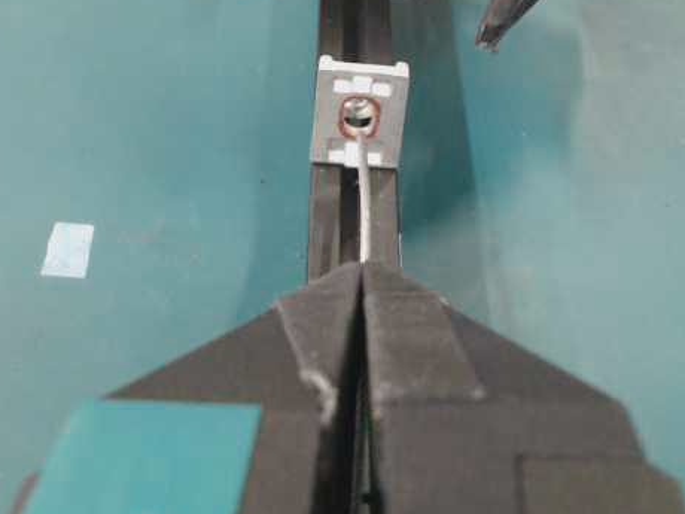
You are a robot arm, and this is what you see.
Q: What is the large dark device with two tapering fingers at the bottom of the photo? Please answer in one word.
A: Gripper
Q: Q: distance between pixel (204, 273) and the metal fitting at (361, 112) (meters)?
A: 0.064 m
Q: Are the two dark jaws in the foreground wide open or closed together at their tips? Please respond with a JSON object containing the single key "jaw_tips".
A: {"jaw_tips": "closed together"}
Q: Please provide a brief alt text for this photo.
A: Gripper with thin rod at a bracket's hole
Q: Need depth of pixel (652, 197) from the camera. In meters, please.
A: 0.278 m
